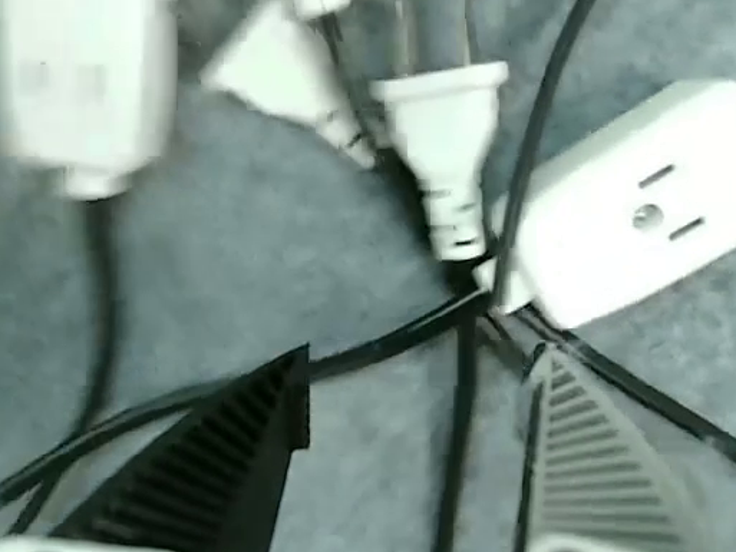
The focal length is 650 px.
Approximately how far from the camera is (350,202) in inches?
5.62

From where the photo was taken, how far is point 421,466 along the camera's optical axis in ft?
0.54

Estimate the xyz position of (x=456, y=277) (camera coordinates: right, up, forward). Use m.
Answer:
(0.020, 0.000, 0.147)

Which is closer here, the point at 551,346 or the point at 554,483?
the point at 554,483

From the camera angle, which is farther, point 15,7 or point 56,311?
point 56,311

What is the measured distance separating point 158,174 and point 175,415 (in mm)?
62

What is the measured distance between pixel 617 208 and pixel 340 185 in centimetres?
5.6

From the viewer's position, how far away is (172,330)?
15.6cm

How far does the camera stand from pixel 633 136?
12.0cm

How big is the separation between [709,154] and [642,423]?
0.07 meters

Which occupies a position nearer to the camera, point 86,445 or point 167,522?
point 167,522

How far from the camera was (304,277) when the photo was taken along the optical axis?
149mm

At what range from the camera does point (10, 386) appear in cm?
16.4

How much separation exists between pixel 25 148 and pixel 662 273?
131 mm

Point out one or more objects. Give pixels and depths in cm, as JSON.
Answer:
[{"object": "white two-prong plug", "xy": [446, 115], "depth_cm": 12.2}, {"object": "white outlet socket", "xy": [647, 207], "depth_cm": 12.3}]

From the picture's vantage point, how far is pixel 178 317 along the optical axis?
0.506 ft

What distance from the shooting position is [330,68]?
0.13 meters

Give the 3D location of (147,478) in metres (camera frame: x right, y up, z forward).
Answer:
(-0.031, -0.028, 0.089)
